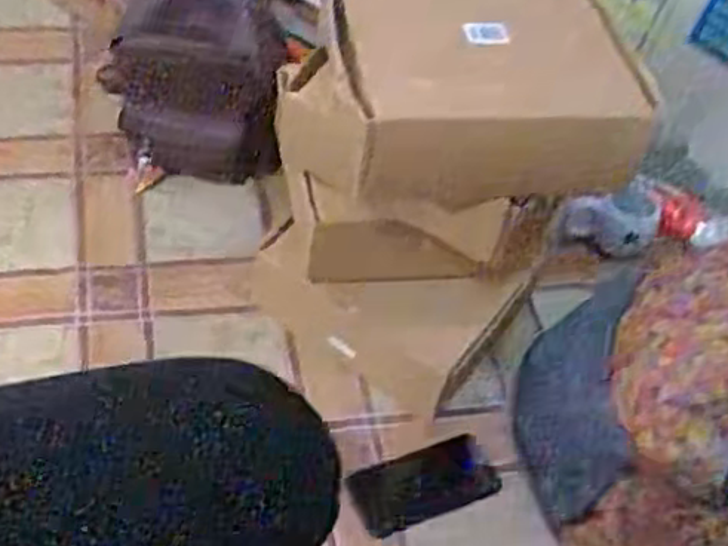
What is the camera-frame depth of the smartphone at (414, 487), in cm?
102.8
